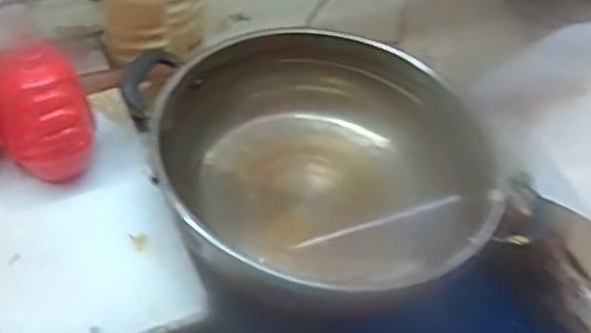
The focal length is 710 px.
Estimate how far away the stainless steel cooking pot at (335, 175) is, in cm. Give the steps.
Edge pixels: (151, 172), (506, 172)
Actual size: about 37.1 cm
Size in pixels = 506 - 151 = 355 px
Distance from the camera = focal length * actual size / size in pixels = 710 * 37.1 / 355 = 74.2 cm
